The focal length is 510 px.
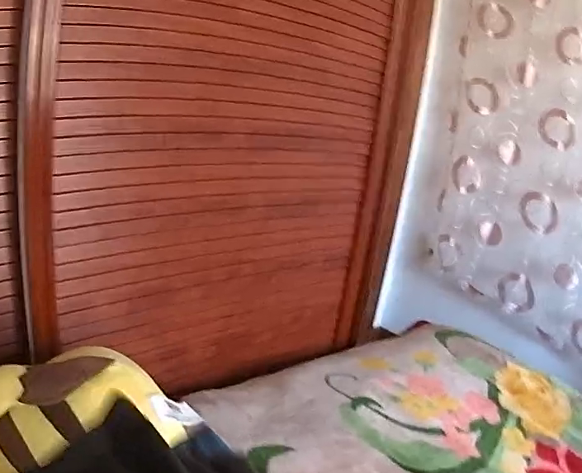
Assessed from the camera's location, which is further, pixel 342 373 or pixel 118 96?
pixel 342 373

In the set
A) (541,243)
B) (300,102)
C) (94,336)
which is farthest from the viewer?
(541,243)

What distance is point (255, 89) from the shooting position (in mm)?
808

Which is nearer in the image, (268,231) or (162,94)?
(162,94)

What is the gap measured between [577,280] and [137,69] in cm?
144.1

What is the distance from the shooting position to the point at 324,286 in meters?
1.078

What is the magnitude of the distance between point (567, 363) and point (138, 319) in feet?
4.592

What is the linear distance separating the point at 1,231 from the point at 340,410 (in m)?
0.566

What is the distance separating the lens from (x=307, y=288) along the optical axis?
3.422 ft

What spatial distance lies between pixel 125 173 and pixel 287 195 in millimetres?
315

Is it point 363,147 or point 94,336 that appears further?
point 363,147

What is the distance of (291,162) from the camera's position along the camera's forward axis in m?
0.905

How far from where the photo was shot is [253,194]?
0.870 metres

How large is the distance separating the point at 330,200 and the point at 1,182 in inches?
23.72

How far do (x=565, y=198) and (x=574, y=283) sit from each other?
0.276 metres

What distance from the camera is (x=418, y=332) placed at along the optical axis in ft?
3.626

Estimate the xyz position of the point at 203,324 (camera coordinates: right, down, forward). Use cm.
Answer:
(-15.2, 15.2, 88.5)

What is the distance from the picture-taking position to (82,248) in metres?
0.687

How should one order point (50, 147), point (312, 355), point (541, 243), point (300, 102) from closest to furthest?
1. point (50, 147)
2. point (300, 102)
3. point (312, 355)
4. point (541, 243)

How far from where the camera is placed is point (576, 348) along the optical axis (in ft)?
4.912

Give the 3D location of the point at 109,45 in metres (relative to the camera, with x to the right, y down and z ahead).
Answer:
(-0.229, -0.266, 0.628)

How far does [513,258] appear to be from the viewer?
168.0cm

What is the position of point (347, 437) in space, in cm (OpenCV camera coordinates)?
(8.4, 28.8, 71.1)
